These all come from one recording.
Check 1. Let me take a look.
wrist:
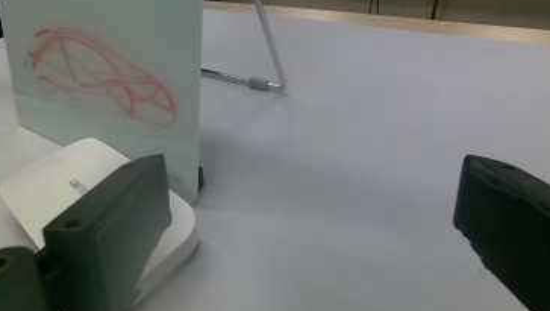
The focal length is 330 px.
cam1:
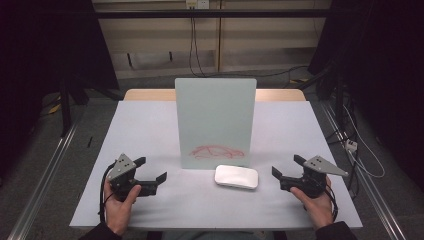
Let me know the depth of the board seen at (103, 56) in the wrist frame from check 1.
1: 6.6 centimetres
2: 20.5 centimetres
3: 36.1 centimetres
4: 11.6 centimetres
2
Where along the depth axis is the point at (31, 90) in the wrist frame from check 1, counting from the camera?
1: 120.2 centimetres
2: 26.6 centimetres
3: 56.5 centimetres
2
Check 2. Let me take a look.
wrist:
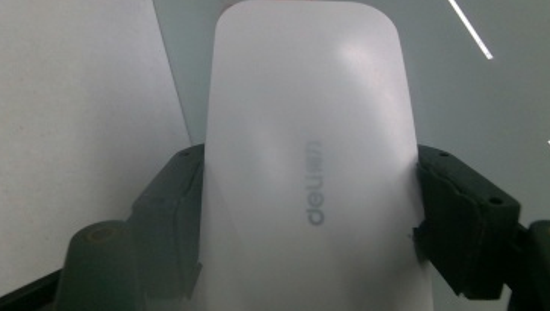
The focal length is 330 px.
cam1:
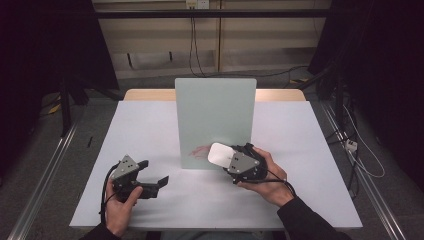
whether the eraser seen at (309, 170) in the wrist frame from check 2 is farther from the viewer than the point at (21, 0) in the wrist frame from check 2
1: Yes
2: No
2
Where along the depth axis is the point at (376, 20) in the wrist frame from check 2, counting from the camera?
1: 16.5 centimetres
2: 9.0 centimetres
2
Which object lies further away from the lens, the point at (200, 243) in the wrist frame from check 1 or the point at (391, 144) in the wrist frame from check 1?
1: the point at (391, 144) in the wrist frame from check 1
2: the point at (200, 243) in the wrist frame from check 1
1
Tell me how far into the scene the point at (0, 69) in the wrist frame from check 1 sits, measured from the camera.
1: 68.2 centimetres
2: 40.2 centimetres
2
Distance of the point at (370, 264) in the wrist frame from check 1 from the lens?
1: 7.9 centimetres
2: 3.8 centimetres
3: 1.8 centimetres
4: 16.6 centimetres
4
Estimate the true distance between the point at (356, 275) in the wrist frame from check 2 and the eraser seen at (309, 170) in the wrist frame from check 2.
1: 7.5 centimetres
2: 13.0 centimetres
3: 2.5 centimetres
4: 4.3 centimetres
3
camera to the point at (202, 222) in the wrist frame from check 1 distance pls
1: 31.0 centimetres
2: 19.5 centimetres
2
